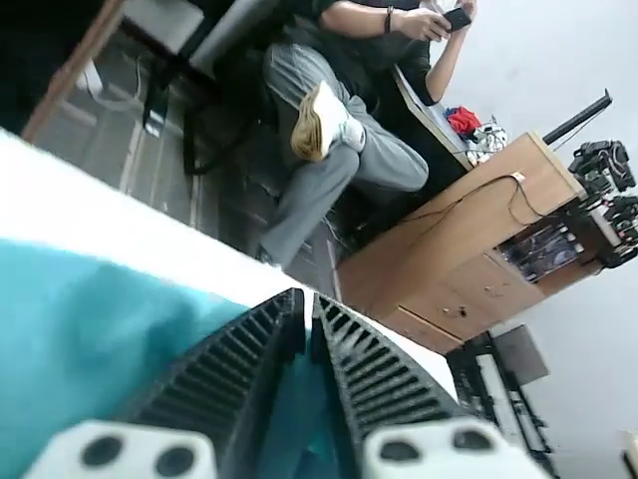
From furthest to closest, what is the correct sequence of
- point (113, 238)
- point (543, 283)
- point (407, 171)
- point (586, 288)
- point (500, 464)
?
point (586, 288)
point (543, 283)
point (407, 171)
point (113, 238)
point (500, 464)

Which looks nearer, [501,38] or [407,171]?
[407,171]

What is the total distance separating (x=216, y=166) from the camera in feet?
4.989

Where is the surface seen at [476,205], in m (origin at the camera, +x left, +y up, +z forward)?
(-0.488, 0.116, 1.492)

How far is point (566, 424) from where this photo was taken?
204.8cm

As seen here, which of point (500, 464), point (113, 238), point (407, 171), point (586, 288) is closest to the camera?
point (500, 464)

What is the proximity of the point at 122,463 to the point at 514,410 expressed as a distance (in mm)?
2277

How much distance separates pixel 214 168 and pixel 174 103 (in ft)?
1.001

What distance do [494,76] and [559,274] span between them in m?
0.895

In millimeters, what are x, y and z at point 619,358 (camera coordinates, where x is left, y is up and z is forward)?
(-1276, -521, 1978)

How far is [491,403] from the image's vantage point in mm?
2081

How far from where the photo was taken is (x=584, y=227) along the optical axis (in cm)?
147.1

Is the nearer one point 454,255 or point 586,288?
point 454,255

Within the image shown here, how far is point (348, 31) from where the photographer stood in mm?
1260

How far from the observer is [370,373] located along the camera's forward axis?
0.317 feet

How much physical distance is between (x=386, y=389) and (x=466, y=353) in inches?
90.29

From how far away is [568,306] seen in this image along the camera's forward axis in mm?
2158

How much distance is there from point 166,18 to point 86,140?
66.2 cm

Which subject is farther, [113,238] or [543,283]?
[543,283]

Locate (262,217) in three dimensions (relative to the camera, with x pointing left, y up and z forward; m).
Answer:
(0.250, 0.086, 1.695)

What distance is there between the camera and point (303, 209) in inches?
48.08

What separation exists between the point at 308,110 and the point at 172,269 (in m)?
0.885

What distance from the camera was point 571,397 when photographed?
2.062m
